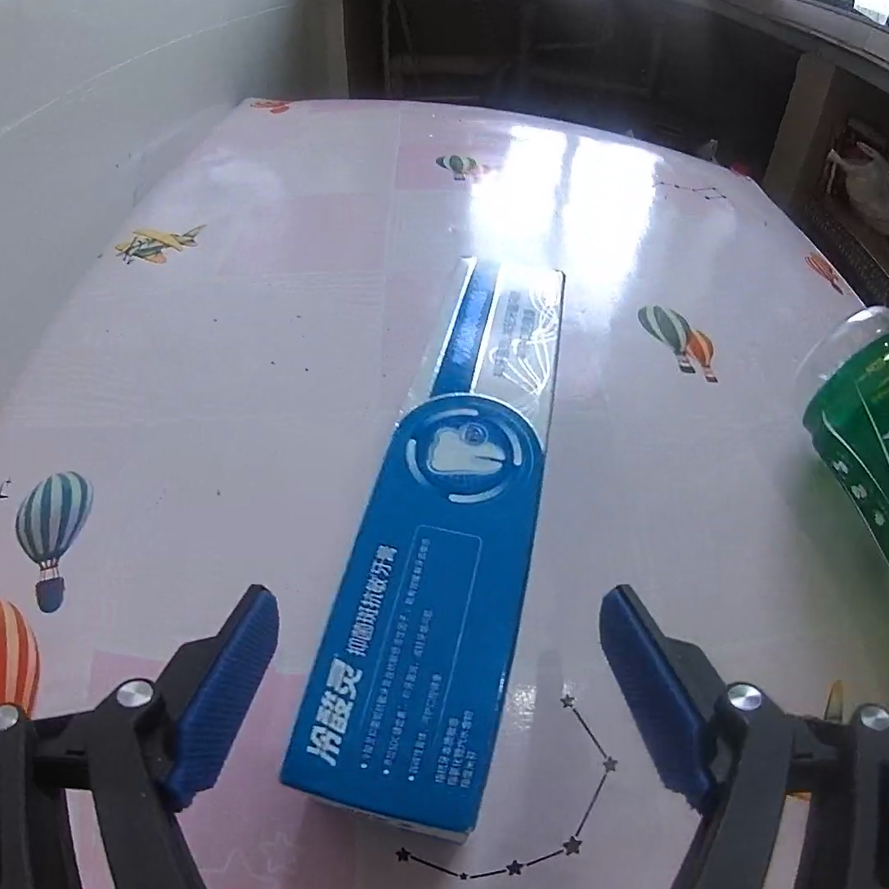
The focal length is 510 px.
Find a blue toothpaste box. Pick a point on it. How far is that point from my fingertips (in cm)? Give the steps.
Where the fingertips would meet: at (431, 598), depth ~ 13.1 cm
Blue toothpaste box: at (398, 719), depth ~ 10.2 cm
Forward = object depth - fingertip depth = 10.2 - 13.1 = -2.9 cm
Right of the fingertips ~ -0.7 cm
Down from the fingertips ~ 2.1 cm
Total distance = sqrt(forward**2 + right**2 + down**2) = sqrt((-2.9)**2 + (-0.7)**2 + 2.1**2) = 3.6 cm
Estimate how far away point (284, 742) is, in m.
0.127
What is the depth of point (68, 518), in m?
0.164
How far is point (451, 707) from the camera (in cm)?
10.4
